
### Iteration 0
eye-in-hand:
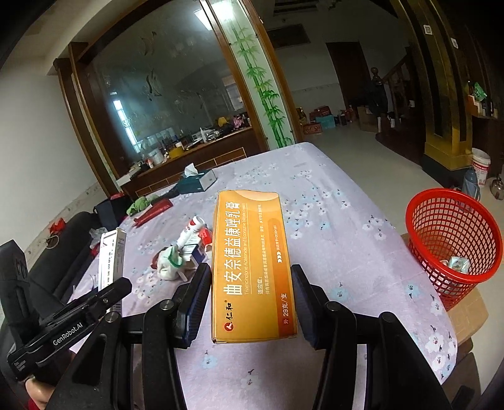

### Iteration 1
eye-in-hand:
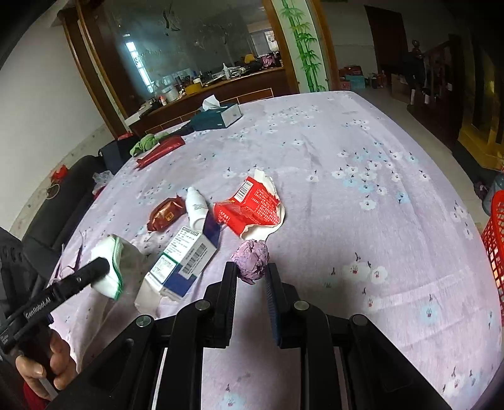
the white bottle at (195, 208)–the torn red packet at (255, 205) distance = 7.8 cm.
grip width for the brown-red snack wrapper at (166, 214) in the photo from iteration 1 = 3.6 cm.
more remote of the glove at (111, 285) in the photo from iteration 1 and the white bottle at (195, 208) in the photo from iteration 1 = The white bottle.
